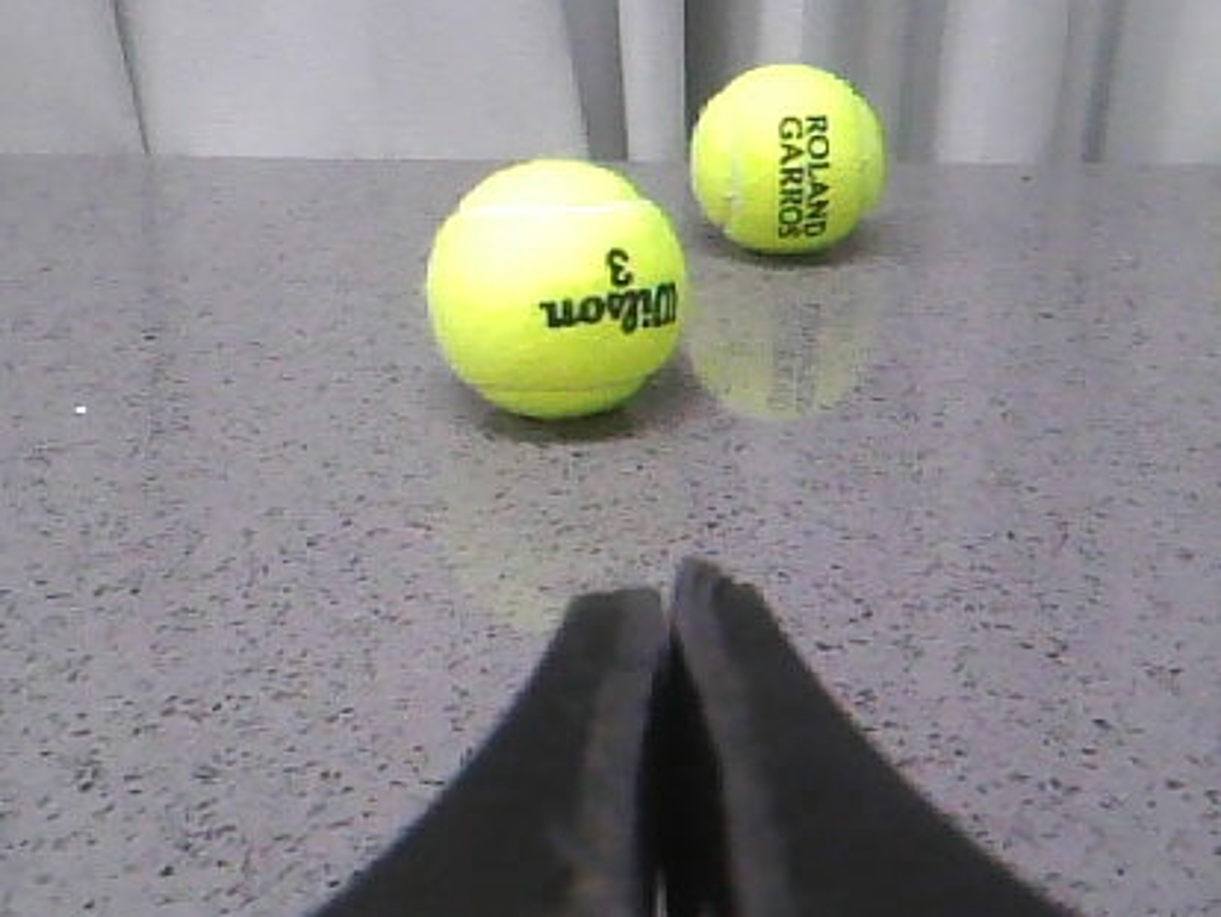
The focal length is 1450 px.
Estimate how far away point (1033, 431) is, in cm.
37.3
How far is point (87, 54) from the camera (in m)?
0.614
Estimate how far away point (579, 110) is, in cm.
62.6
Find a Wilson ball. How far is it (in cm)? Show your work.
Position in the image: (558, 290)
Endpoints: (555, 160), (555, 420)
Size in the image = 420 - 160 = 260 px
Physical size ~ 6.5 cm
Distance from the camera = focal length * physical size / size in the image = 1450 * 6.5 / 260 = 36.2 cm
